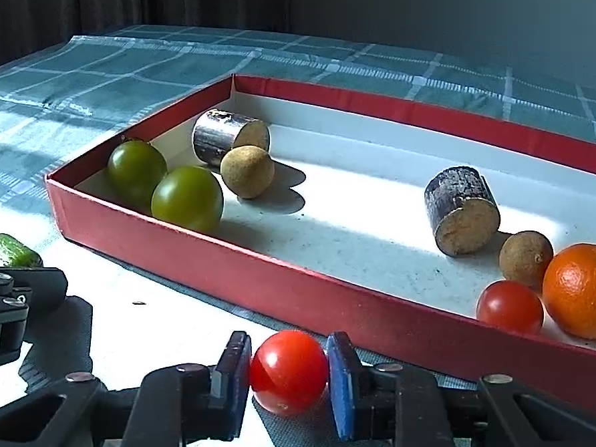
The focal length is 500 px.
(1) How much jaw opening does the red tomato at <287, 368> require?
Solution: 2cm
